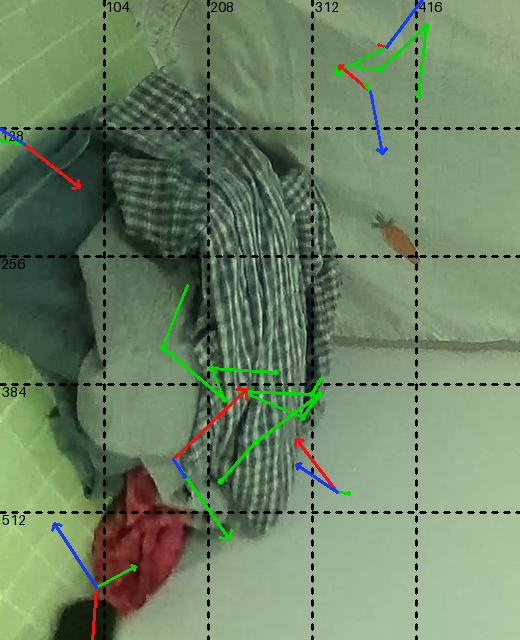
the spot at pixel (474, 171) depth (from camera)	54 centimetres.
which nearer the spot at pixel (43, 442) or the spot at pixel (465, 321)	The spot at pixel (43, 442).
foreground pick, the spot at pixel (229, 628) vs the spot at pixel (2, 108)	The spot at pixel (2, 108).
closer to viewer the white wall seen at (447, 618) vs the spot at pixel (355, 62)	The white wall seen at (447, 618).
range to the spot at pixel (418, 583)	47 centimetres.
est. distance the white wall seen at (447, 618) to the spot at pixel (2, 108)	49 centimetres.
